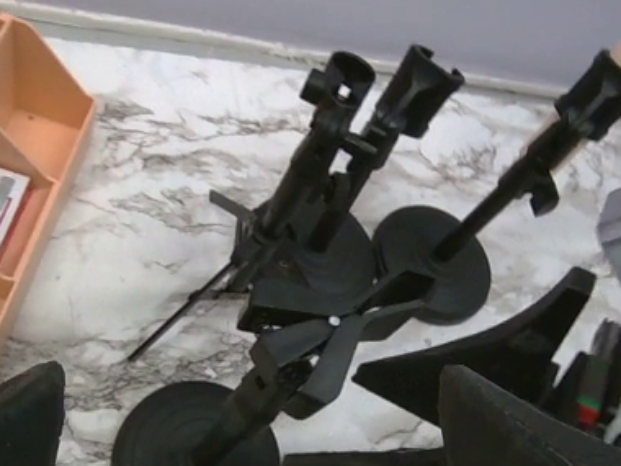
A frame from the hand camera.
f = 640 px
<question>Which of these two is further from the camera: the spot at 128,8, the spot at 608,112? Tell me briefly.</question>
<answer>I'd go with the spot at 128,8.</answer>
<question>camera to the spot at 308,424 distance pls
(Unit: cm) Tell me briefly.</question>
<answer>The depth is 44.8 centimeters.</answer>
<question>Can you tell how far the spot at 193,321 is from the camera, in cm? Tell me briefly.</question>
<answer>The depth is 45.9 centimeters.</answer>
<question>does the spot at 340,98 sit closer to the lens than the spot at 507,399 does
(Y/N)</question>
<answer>N</answer>
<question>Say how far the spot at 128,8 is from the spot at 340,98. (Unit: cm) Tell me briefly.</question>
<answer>I'd say 33.0 centimeters.</answer>
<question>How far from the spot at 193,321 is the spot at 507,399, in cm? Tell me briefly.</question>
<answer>That's roughly 36.3 centimeters.</answer>
